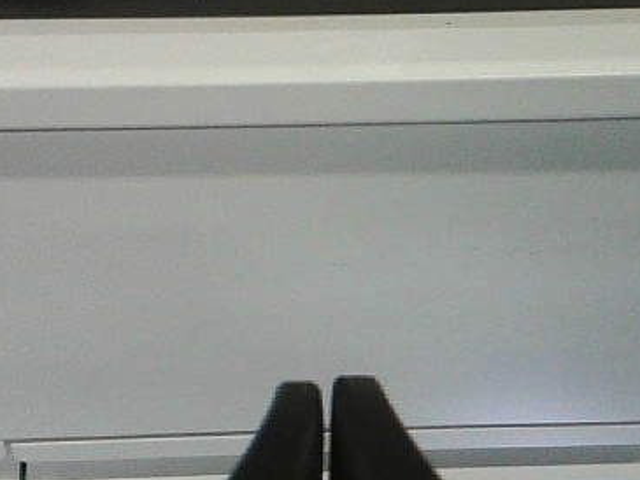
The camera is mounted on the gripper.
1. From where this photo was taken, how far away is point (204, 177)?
The depth is 386 millimetres.
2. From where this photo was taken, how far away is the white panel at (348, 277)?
The depth is 416 millimetres.
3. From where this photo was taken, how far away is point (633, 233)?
The depth is 404 millimetres.
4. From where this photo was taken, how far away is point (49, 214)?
The depth is 396 millimetres.
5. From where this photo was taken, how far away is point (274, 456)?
The depth is 94 millimetres.
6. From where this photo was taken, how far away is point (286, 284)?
The depth is 419 millimetres.
